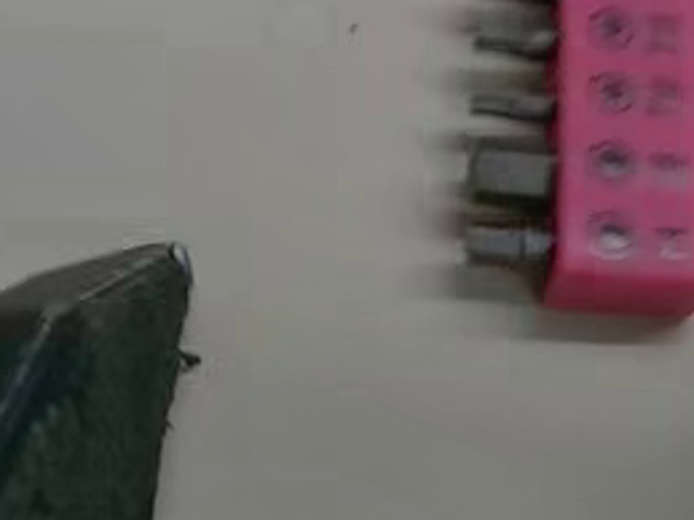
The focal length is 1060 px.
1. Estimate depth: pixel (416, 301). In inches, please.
About 4.0 in.
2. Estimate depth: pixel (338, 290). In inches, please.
About 4.1 in.
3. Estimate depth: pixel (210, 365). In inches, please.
About 4.0 in.
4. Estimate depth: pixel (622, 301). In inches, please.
About 3.8 in.
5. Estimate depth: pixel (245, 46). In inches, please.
About 4.6 in.
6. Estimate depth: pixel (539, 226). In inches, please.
About 4.1 in.
